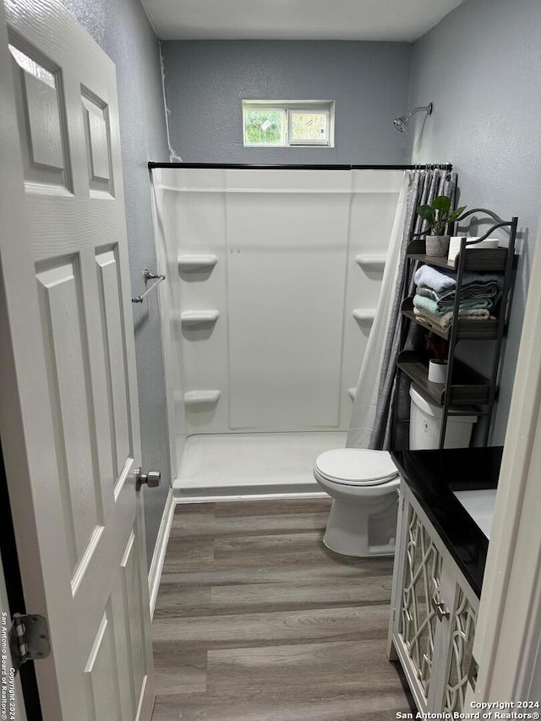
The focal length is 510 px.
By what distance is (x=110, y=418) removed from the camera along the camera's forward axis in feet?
3.71

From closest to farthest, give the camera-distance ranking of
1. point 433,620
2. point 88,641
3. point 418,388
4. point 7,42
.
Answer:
point 7,42 < point 88,641 < point 433,620 < point 418,388

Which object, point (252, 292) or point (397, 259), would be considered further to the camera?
point (252, 292)

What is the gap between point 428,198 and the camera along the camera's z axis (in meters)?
2.42

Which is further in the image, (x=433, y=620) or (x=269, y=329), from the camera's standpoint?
(x=269, y=329)

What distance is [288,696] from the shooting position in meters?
1.75

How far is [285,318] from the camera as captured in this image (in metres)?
3.40

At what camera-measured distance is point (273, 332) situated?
3426mm

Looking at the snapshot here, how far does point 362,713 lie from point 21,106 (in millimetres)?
1932

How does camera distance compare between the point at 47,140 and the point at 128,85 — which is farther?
the point at 128,85

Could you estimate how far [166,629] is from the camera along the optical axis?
2.03m

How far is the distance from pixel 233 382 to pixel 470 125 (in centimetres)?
209

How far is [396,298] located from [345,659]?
1606 millimetres

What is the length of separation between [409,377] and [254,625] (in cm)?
131

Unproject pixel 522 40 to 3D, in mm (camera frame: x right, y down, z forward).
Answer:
(876, -1112, 1759)

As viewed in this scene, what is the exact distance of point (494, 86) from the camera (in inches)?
76.8

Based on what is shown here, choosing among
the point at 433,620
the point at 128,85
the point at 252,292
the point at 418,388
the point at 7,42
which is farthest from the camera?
the point at 252,292

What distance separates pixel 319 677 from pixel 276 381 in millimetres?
1980

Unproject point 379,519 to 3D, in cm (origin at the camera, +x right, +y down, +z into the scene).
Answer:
(53, 78, 248)

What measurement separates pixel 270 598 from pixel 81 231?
1.81 meters

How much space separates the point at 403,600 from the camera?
1713 millimetres

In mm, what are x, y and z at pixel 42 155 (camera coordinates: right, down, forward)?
(-345, -311, 767)

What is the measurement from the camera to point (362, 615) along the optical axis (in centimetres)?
208
